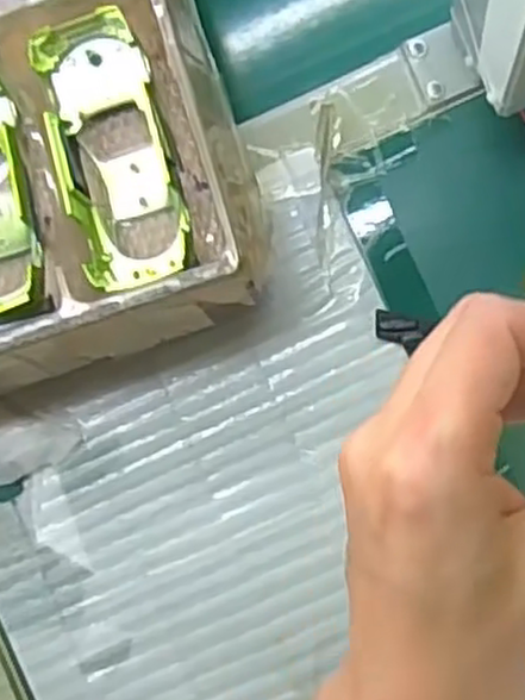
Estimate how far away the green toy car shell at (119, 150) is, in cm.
42.6
